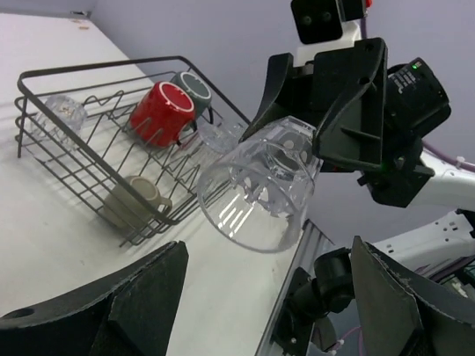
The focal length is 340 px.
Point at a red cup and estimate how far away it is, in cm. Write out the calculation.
Position in the image: (165, 110)
Edge pixels: (144, 139), (182, 91)
Apparent size = √((182 - 144)² + (139 - 91)²) = 61 px
Actual size ≈ 11.3 cm
Distance from the camera = focal length × actual size / apparent size = 340 × 11.3 / 61 = 63.0 cm
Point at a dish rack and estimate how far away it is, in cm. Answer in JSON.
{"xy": [105, 141], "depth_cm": 56.7}
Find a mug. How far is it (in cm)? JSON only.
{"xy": [124, 211], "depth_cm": 45.8}
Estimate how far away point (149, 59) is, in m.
0.623
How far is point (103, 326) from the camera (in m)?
0.085
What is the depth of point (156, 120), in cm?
59.3
